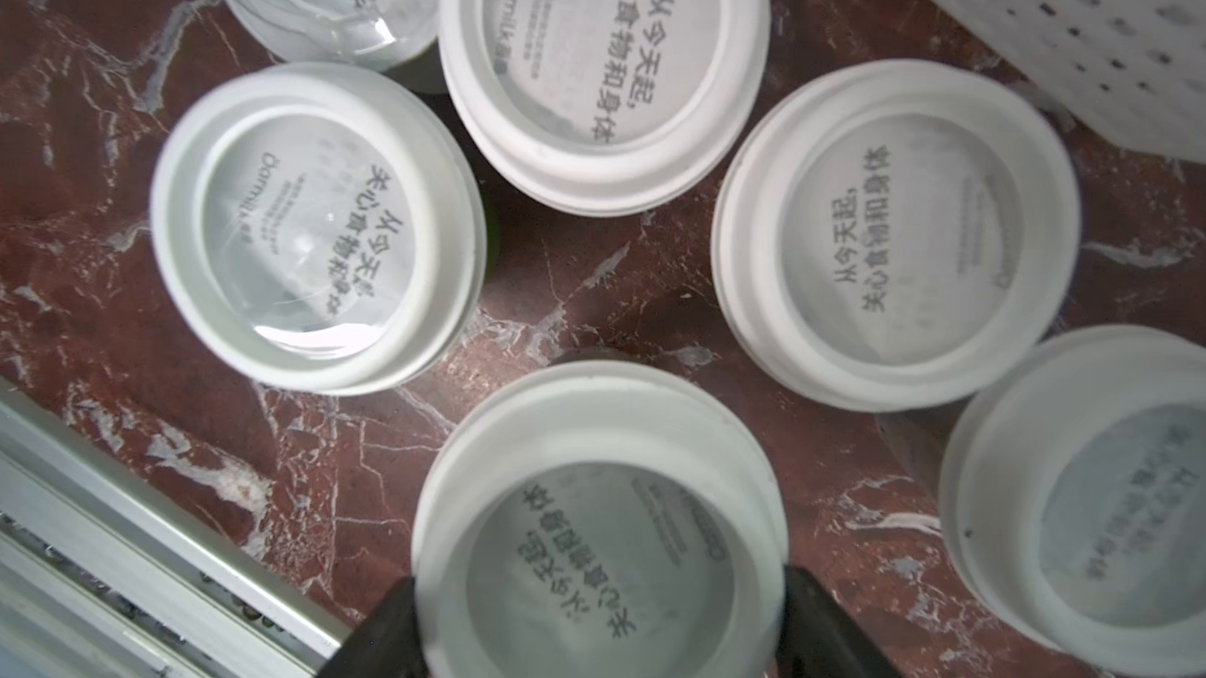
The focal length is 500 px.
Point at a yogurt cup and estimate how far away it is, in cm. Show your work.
Location: (606, 11)
Edge pixels: (440, 43), (767, 43)
Size in pixels = 767 - 440 = 327 px
Actual size: about 6.6 cm
Depth = focal length * actual size / size in pixels = 500 * 6.6 / 327 = 10.1 cm
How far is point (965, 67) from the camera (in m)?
0.168
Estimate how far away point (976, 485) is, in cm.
11.5
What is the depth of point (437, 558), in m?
0.082
